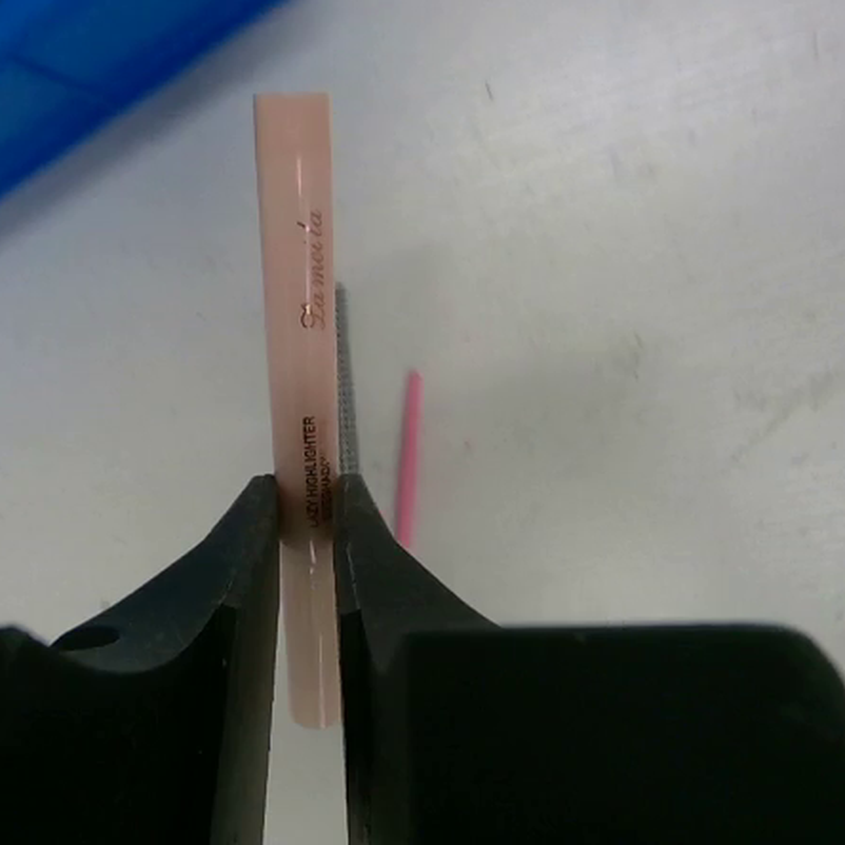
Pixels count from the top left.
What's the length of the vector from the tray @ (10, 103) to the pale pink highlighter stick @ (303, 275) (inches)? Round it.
6
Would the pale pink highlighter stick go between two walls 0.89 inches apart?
Yes
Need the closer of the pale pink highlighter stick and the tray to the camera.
pale pink highlighter stick
